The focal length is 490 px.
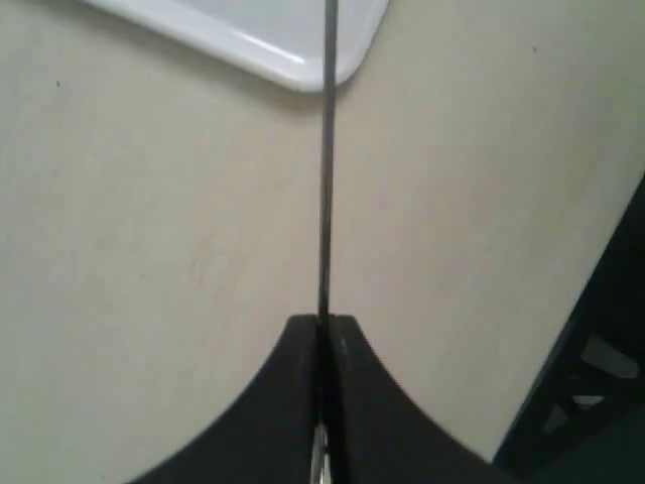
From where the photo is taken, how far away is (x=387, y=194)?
288mm

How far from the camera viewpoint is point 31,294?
30.3cm

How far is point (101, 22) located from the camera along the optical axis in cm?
27.1

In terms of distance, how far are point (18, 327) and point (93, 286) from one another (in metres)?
0.06

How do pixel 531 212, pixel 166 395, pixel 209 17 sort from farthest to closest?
pixel 166 395, pixel 531 212, pixel 209 17

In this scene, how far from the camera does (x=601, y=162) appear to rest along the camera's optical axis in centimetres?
28.2

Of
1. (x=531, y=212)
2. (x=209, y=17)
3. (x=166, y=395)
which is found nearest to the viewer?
(x=209, y=17)

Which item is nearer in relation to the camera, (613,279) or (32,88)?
(32,88)

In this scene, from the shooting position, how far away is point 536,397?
0.34 m

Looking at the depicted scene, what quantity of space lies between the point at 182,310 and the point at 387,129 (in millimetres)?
164

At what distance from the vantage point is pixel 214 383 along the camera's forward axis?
1.031 feet

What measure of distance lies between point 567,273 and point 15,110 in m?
0.33

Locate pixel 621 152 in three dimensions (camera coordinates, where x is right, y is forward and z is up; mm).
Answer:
(168, 281, 37)

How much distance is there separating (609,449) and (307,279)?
23.8cm

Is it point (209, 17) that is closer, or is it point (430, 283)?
point (209, 17)

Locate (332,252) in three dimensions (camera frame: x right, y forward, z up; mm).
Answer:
(7, 296, -20)

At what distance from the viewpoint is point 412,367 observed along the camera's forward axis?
0.31 m

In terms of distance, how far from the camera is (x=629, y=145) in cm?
28.0

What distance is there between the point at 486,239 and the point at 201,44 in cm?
19.4

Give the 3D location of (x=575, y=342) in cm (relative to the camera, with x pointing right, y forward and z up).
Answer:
(16.2, 31.7, -7.8)

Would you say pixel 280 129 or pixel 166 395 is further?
pixel 166 395

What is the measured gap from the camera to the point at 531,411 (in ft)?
1.11

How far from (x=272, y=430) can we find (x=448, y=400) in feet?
0.90
